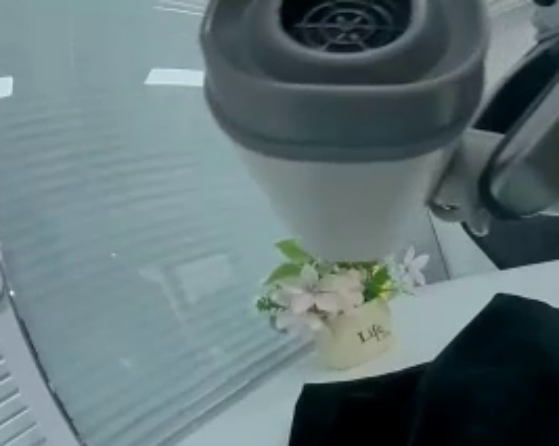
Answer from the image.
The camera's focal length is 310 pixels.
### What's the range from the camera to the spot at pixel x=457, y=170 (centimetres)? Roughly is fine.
12 cm

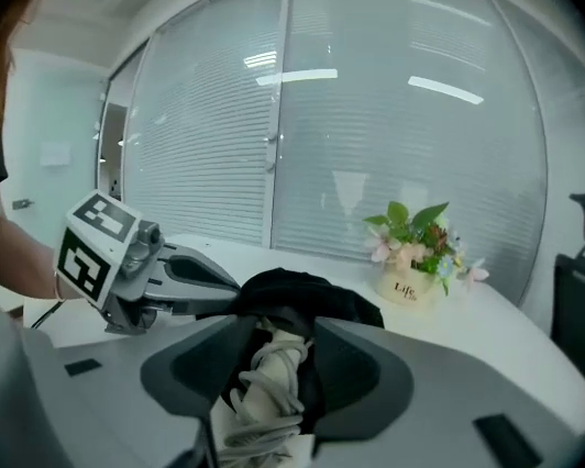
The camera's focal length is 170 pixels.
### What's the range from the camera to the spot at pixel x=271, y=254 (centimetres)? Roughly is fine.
51 cm

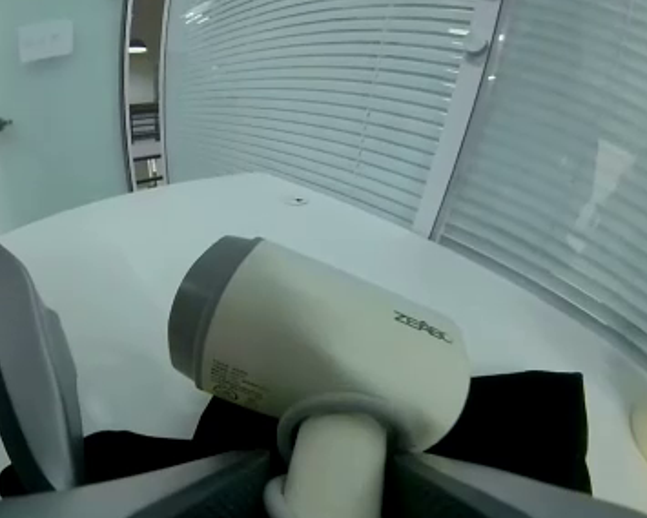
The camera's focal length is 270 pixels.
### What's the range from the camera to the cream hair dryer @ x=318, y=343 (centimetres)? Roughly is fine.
10 cm

